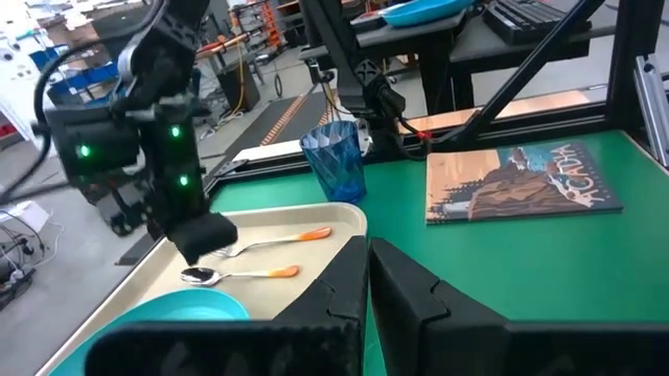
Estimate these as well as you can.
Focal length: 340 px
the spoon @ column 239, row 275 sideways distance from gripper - Left 15 centimetres.
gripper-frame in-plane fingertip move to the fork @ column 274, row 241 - Left 11 centimetres and down 19 centimetres.
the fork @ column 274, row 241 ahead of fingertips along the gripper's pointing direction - 35 centimetres.
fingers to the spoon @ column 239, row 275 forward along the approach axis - 30 centimetres.
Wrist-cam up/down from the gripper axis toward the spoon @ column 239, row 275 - Down.
